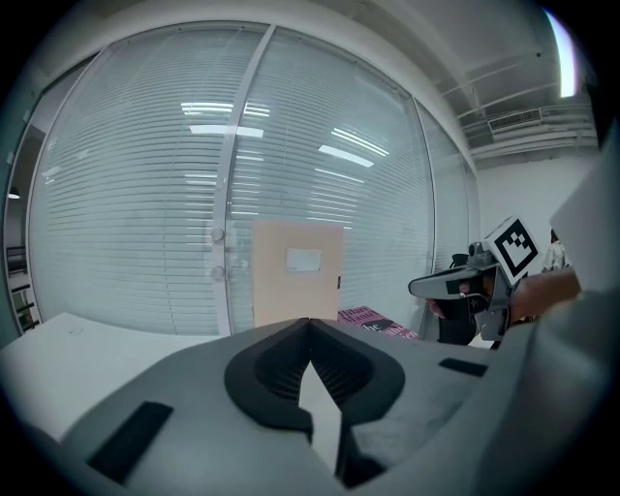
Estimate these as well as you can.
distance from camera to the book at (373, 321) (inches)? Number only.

16.8

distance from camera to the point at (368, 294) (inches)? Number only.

22.8

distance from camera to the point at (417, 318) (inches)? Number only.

30.9

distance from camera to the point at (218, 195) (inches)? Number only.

13.0

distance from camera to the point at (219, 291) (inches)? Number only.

13.6

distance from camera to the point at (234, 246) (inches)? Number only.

15.0

